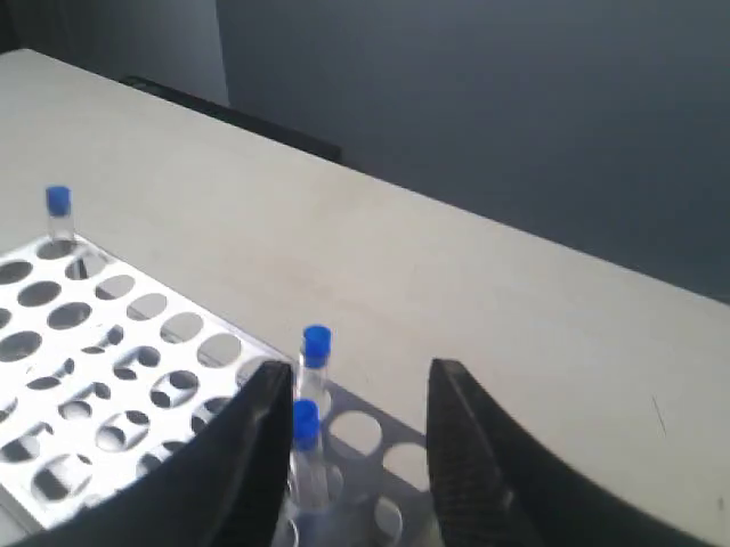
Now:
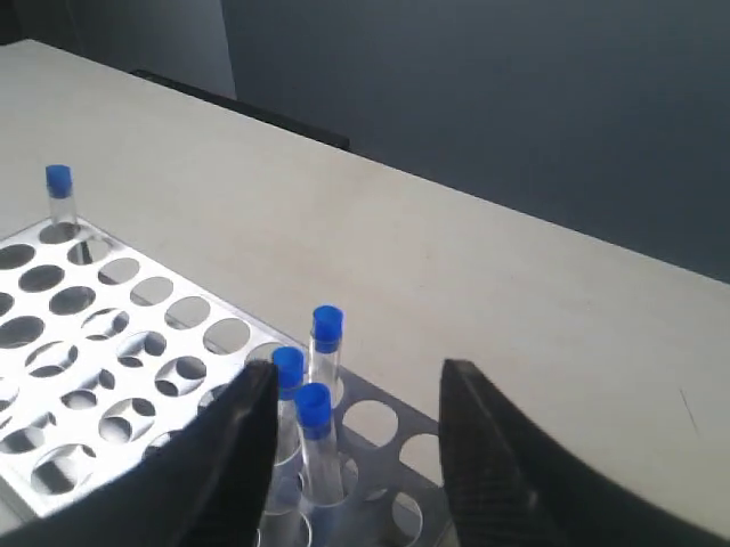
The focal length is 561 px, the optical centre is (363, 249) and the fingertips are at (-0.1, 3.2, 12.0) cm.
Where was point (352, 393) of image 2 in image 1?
[339, 404]
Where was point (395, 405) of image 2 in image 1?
[379, 416]
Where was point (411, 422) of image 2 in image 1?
[393, 432]
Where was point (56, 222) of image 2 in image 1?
[54, 239]
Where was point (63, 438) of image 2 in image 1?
[60, 447]
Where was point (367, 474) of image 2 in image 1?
[352, 480]
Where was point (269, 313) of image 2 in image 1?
[260, 329]
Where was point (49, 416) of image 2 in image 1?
[45, 426]
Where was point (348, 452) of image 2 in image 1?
[334, 461]
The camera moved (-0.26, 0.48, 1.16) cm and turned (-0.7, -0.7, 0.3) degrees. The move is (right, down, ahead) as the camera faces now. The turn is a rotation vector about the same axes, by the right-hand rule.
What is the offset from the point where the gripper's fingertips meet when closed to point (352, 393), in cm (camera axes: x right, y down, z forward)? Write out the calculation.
Match in image 1: (339, 404)
Lens distortion: small
Without the rotation = (339, 404) rotated by (0.7, 0.7, -0.3) degrees = (347, 397)
Disparity in x = 347 - 352 = -5 px, too small to triangulate
Depth ~ 22.6 cm
Right of the camera = (x - centre x) * depth / focal length = (352 - 363) * 22.6 / 561 = -0.4 cm
Down from the camera = (y - centre y) * depth / focal length = (393 - 249) * 22.6 / 561 = 5.8 cm
From the fingertips = (right, down, depth) - fingertips = (-0.4, 5.8, 22.6) - (-0.1, 3.2, 12.0) = (-0.3, 2.6, 10.6) cm
Would the fingertips close on that exact spot? no
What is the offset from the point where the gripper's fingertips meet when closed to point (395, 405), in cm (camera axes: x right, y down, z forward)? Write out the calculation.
Match in image 1: (379, 416)
Lens distortion: small
Without the rotation = (379, 416) rotated by (0.7, 0.7, -0.3) degrees = (387, 409)
Disparity in x = 387 - 395 = -8 px, too small to triangulate
Depth ~ 22.0 cm
Right of the camera = (x - centre x) * depth / focal length = (395 - 363) * 22.0 / 561 = 1.3 cm
Down from the camera = (y - centre y) * depth / focal length = (405 - 249) * 22.0 / 561 = 6.1 cm
From the fingertips = (right, down, depth) - fingertips = (1.3, 6.1, 22.0) - (-0.1, 3.2, 12.0) = (1.4, 2.9, 10.0) cm
Would the fingertips close on that exact spot? no
